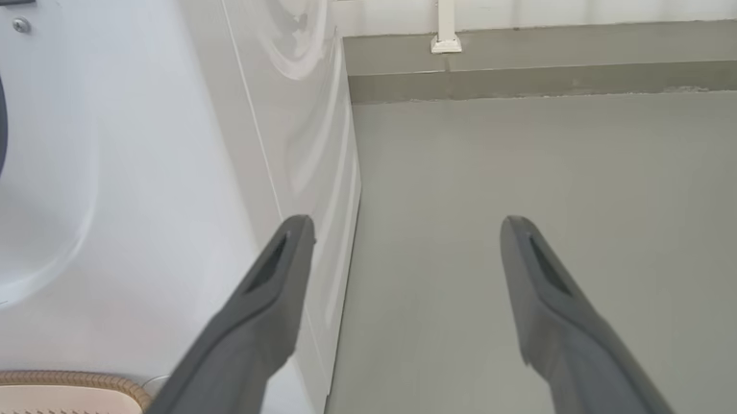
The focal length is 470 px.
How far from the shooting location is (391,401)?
1.662 ft

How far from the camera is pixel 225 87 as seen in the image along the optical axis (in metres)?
0.254

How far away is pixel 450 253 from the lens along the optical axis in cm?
64.6

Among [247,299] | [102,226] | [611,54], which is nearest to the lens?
[247,299]

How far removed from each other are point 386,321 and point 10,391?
36.4cm

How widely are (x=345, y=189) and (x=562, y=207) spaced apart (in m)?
0.328

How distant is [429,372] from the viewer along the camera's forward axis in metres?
0.523

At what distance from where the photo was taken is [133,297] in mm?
347

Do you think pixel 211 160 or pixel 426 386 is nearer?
pixel 211 160

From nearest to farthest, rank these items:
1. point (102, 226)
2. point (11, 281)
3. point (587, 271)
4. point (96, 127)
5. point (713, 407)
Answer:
point (96, 127) → point (102, 226) → point (11, 281) → point (713, 407) → point (587, 271)

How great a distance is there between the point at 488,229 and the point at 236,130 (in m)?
0.476

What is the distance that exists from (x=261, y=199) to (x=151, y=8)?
135mm

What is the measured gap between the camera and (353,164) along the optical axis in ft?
2.178

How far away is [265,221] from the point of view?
12.52 inches

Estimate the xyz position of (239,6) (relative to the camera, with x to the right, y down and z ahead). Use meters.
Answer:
(-0.075, -0.117, 0.266)

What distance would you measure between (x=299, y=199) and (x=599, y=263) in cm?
41.9

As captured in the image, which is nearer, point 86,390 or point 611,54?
point 86,390

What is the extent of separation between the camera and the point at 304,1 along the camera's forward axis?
40.2 centimetres

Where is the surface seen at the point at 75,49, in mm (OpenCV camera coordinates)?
(-145, -78, 229)

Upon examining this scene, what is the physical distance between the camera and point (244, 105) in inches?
11.02

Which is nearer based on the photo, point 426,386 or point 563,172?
point 426,386

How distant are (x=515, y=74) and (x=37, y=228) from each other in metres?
0.857

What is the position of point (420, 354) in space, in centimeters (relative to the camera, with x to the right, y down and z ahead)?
(5.7, 16.2, 54.0)
